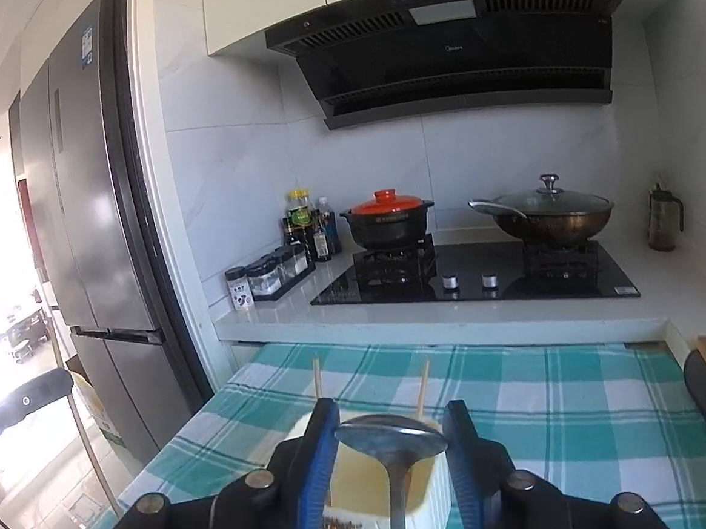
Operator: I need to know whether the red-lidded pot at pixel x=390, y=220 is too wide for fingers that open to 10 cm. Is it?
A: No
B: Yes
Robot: B
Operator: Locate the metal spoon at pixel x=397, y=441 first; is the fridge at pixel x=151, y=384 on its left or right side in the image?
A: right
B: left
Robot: B
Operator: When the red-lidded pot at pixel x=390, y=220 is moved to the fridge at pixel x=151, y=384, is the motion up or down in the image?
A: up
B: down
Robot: B
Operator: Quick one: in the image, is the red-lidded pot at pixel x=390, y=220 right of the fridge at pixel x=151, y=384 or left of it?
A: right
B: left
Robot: A
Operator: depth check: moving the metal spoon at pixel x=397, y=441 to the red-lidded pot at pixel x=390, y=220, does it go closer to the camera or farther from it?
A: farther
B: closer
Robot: A
